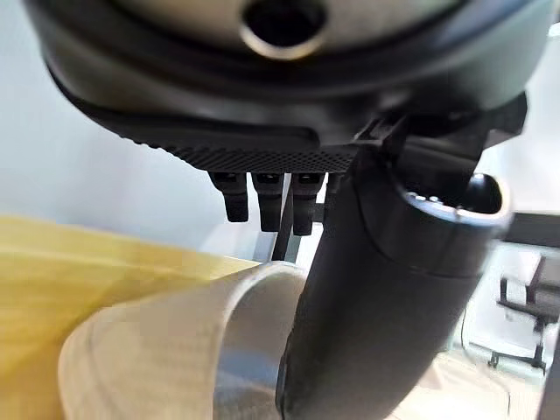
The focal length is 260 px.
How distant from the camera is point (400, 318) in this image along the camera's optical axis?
0.061 meters

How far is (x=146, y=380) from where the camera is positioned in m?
0.101

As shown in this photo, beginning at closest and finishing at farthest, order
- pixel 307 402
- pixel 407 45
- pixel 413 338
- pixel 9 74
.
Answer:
pixel 407 45, pixel 413 338, pixel 307 402, pixel 9 74

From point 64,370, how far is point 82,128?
13.6 centimetres

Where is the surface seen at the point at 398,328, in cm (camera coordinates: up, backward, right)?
(-2.5, -6.3, 2.5)

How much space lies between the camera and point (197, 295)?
11.5 centimetres

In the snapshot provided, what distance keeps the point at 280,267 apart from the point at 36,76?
171 mm

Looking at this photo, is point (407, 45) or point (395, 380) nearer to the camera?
point (407, 45)

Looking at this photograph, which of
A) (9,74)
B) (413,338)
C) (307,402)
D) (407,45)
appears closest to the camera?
(407,45)

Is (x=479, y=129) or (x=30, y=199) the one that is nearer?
(x=479, y=129)

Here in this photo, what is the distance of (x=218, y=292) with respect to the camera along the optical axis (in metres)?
0.112

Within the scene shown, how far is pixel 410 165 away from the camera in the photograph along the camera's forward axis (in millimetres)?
51

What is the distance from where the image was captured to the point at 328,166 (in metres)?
0.078

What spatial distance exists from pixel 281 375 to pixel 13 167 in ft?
0.578

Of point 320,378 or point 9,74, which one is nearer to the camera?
point 320,378

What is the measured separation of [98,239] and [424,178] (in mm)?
175

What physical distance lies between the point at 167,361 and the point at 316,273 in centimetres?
7.3

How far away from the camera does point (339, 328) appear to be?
6.7 centimetres

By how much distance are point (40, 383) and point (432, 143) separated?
0.193m

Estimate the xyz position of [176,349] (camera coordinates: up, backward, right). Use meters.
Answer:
(-0.049, -0.102, -0.044)

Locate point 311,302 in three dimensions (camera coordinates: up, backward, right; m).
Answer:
(-0.022, -0.072, 0.005)

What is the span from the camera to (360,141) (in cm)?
5.7

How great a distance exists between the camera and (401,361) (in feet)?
0.228
